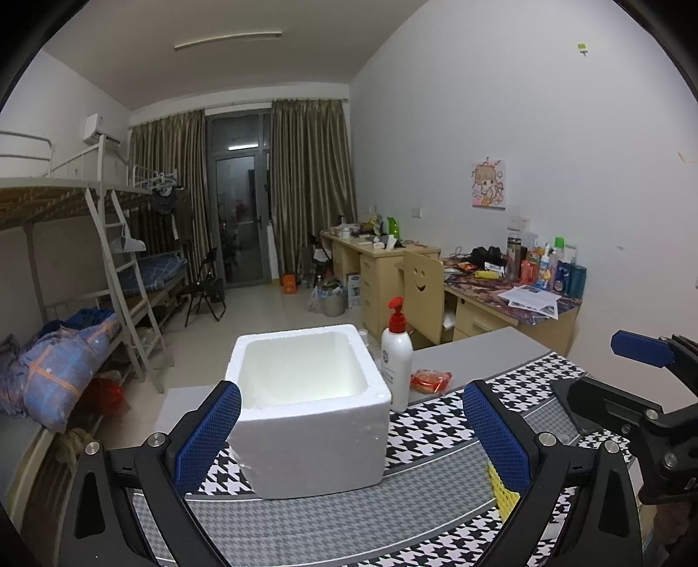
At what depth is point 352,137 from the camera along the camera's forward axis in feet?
11.168

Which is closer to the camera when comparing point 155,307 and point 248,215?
point 155,307

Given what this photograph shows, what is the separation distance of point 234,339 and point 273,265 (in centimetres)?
177.9

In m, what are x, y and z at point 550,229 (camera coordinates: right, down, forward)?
(1.024, -0.381, 1.063)

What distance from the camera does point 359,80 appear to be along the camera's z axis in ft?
9.165

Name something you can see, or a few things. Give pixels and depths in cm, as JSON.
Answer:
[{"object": "foam box", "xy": [305, 405], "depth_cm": 23.9}]

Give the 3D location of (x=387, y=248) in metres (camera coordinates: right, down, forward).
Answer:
(0.283, -0.423, 2.033)

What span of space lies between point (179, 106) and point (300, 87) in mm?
1821

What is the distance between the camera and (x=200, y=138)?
277.4 centimetres

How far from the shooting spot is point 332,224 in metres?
3.767

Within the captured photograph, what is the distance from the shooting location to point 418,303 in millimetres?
1391

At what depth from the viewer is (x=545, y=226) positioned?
1089 mm

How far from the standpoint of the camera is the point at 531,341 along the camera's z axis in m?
0.629

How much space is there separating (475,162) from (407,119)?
104.9cm

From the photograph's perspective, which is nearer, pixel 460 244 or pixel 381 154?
pixel 460 244

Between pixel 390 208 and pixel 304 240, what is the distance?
1.434 meters

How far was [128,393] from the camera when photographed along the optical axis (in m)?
1.409

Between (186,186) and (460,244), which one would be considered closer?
(460,244)
